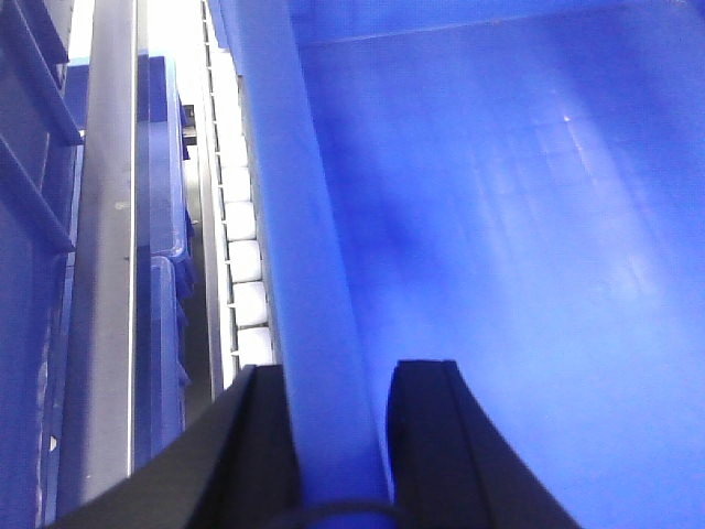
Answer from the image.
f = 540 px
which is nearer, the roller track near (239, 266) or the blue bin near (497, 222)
The blue bin
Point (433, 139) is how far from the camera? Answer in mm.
~323 mm
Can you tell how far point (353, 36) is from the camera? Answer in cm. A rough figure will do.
~36 cm
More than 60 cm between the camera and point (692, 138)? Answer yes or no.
No
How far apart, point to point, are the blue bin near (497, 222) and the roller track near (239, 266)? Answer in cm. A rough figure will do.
~20 cm
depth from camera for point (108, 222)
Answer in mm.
~369 mm
